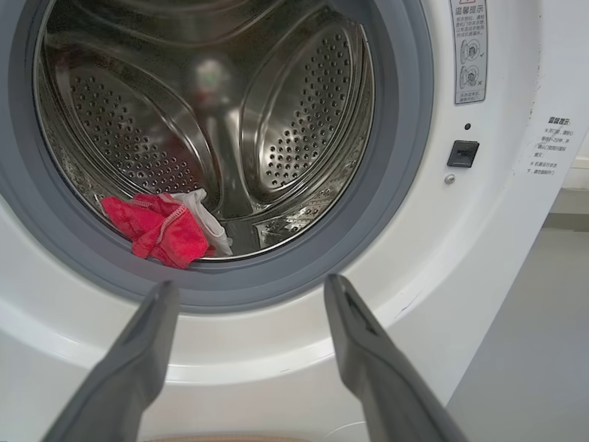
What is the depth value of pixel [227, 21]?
Pixel [227, 21] has a depth from the camera of 0.445 m.
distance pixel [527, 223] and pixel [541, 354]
The direct distance between pixel [527, 223] and pixel [541, 354] works out to 0.561 m.
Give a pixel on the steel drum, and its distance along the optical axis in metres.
[285, 102], 0.528 m
